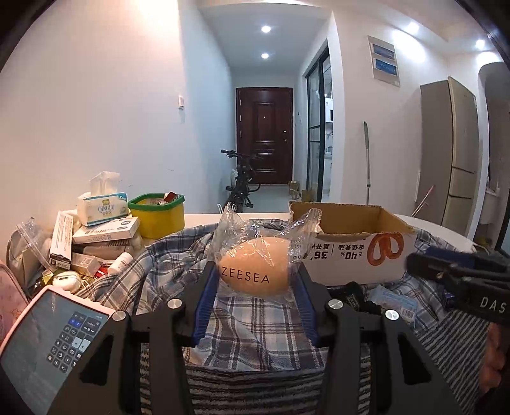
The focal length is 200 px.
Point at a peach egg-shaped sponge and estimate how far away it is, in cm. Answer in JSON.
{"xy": [254, 267], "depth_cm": 11.0}
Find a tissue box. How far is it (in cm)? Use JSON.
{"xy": [94, 209], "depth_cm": 33.8}
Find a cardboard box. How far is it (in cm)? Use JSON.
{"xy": [363, 245], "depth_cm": 25.0}
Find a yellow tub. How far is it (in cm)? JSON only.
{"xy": [160, 221], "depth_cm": 40.9}
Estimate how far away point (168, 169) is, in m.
1.096
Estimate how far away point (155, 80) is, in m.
0.772
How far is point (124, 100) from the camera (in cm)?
58.3
